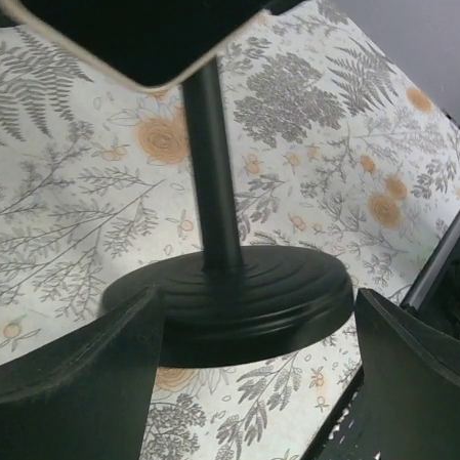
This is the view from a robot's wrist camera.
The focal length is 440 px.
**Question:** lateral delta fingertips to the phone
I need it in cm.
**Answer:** Something like 3.5 centimeters to the left.

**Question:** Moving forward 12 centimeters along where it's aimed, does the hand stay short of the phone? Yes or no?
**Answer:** No

